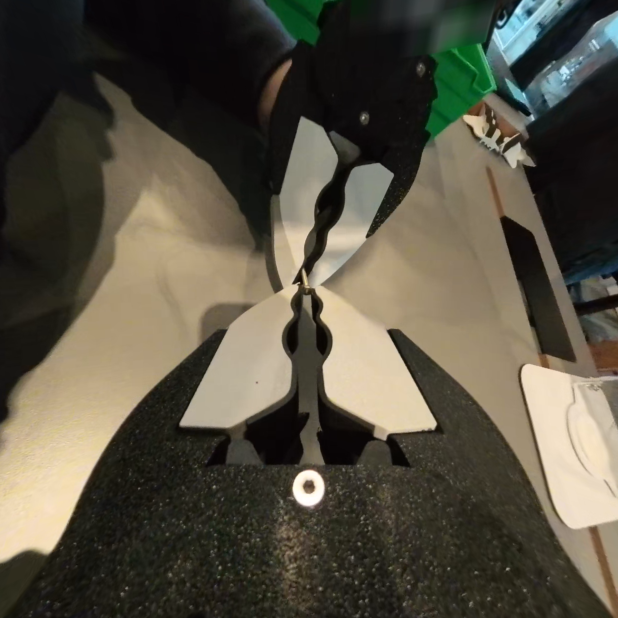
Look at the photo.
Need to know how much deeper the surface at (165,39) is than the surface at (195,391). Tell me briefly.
12 centimetres more distance.
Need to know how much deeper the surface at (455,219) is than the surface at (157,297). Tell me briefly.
22 centimetres more distance.
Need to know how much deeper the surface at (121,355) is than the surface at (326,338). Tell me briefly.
5 centimetres more distance.
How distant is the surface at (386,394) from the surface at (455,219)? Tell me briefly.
Roughly 40 centimetres in a straight line.
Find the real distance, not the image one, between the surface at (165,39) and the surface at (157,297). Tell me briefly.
Looks like 19 centimetres.
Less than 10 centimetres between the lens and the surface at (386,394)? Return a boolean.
True
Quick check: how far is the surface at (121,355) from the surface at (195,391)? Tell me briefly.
It's about 10 centimetres.
